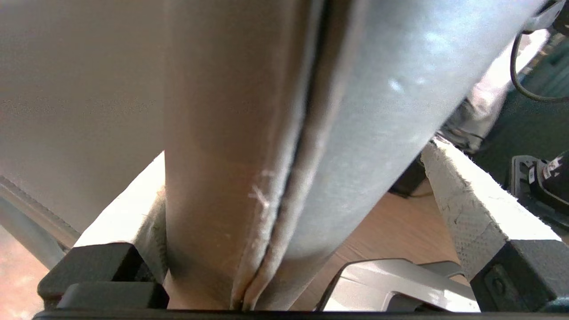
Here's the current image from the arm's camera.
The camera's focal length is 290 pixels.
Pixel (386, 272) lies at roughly 22 inches from the camera.
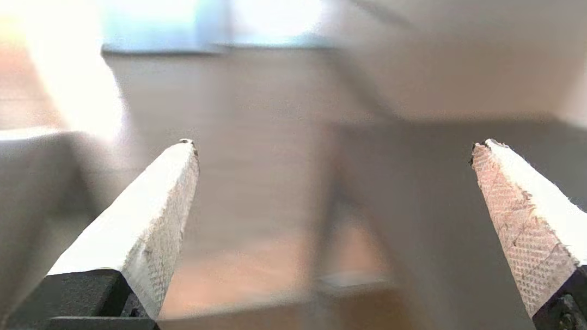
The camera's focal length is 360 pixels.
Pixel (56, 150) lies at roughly 16 inches from the camera.
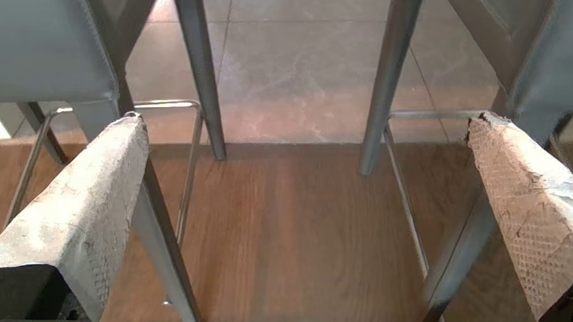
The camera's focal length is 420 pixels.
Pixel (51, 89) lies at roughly 12 inches from the camera.
